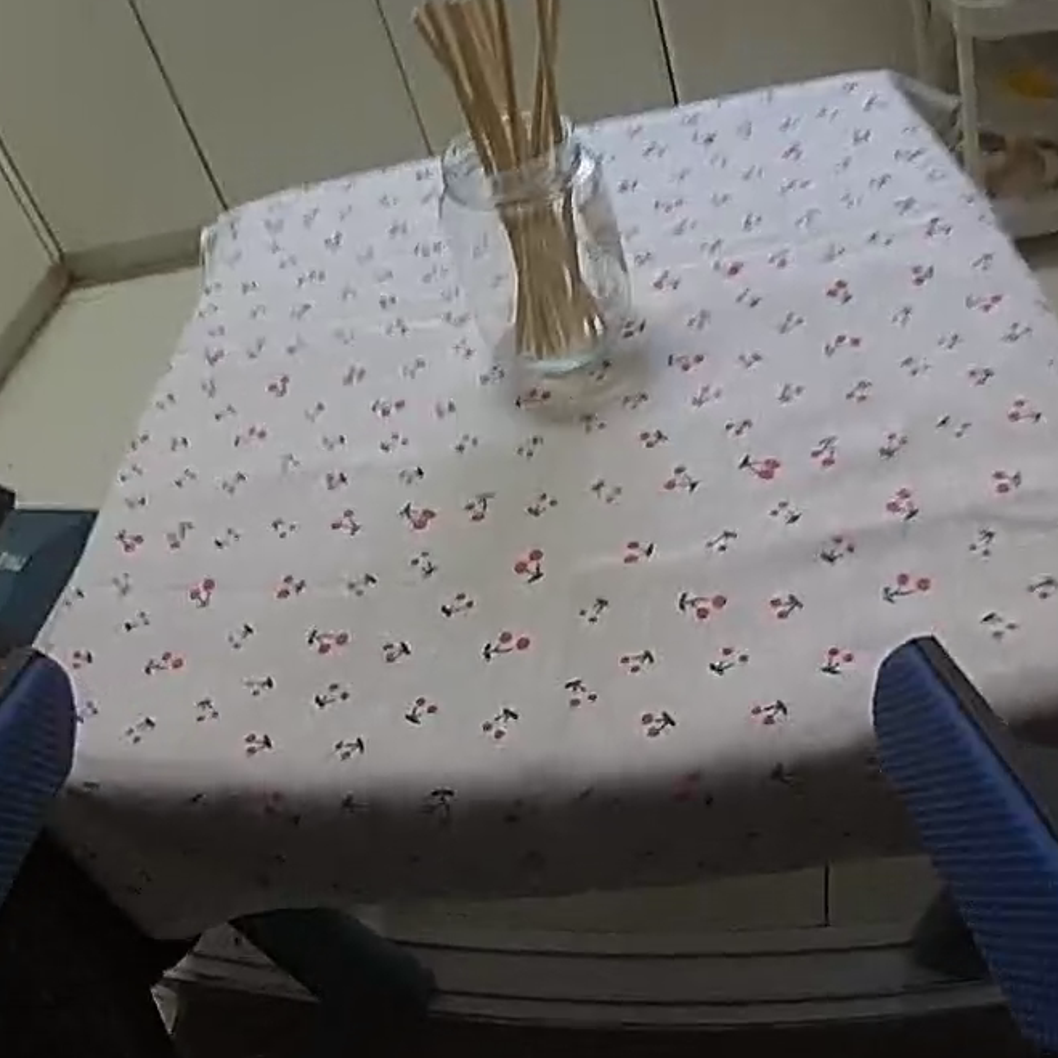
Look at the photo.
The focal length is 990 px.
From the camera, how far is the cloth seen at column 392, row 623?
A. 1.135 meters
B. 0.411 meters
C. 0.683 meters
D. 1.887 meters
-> B.
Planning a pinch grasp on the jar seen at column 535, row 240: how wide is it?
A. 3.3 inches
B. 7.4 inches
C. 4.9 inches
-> A.
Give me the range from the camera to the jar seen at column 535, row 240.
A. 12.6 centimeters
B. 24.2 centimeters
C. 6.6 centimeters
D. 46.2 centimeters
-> D.
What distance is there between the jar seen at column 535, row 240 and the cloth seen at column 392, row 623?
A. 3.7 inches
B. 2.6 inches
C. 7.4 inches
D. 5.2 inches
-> C.
